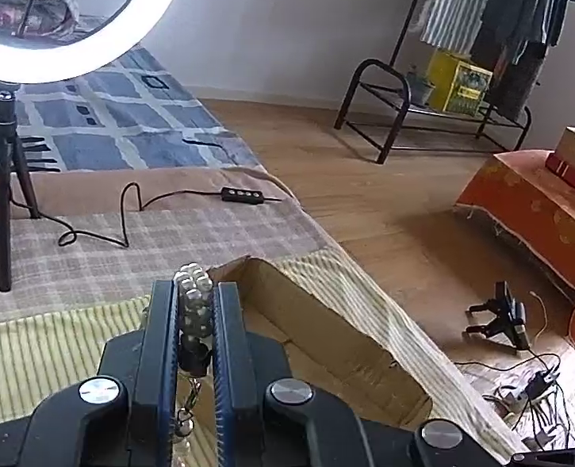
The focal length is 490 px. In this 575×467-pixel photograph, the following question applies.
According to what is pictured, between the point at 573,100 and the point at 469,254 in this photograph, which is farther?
the point at 573,100

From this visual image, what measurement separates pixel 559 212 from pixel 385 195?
2.209 ft

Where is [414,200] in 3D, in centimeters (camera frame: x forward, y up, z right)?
(187.8, 12.0, 50.1)

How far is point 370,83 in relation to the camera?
2200 mm

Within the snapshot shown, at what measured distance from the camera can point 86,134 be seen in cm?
79.0

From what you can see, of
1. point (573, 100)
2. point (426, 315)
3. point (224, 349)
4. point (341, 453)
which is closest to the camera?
point (341, 453)

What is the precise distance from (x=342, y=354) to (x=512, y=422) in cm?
76.6

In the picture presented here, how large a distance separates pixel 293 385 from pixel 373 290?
0.599 m

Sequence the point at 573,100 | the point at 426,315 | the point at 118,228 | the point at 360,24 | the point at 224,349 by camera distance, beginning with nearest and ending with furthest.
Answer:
the point at 224,349 < the point at 118,228 < the point at 426,315 < the point at 360,24 < the point at 573,100

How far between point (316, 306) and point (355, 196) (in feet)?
4.027

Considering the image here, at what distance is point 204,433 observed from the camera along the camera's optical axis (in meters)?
0.407

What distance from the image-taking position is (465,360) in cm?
117.2

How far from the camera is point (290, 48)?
6.864ft

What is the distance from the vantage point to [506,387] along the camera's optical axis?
1131 mm

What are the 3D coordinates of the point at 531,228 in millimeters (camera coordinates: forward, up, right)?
(1650, -8, 909)

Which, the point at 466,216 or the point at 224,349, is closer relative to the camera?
the point at 224,349

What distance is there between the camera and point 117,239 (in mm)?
576

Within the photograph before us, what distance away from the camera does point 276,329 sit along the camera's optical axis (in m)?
0.539

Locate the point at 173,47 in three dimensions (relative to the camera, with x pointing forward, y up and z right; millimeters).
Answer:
(1764, 724, -431)

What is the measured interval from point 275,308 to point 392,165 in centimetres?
167.7

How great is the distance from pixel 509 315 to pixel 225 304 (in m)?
1.288

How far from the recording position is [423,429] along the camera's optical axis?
7.5 centimetres

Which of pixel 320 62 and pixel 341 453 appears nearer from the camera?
pixel 341 453
